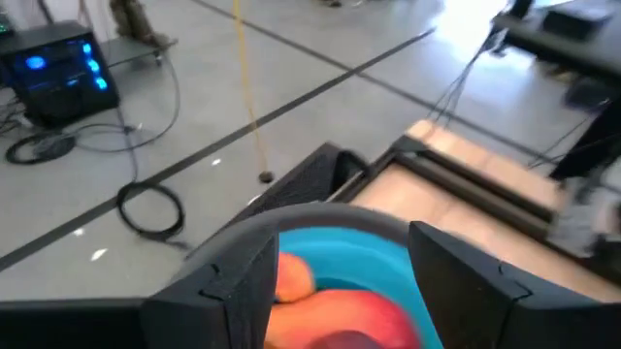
<question>Distance from the end of the fingers to the red-orange fruit located at (355, 315), please. Give it in mm. Just the number.</question>
<answer>109</answer>
